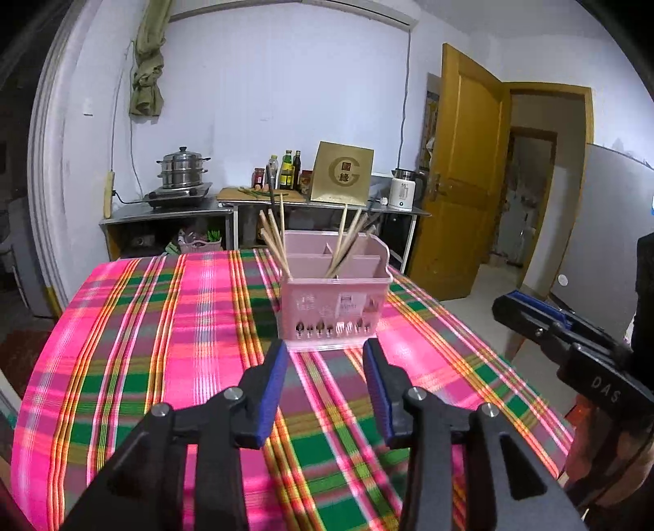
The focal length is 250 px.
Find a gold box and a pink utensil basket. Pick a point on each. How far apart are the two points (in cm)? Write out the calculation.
Gold box: pixel (341, 168), depth ~ 114.9 cm
Pink utensil basket: pixel (321, 312), depth ~ 32.1 cm
Difference across the image ~ 59.7 cm
Depth difference = 114.9 - 32.1 = 82.8 cm
Total distance = sqrt(difference across the image**2 + depth difference**2) = sqrt(59.7**2 + 82.8**2) = 102.1 cm
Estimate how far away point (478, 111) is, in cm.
120.6
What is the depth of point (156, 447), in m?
0.05
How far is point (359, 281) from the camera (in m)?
0.31
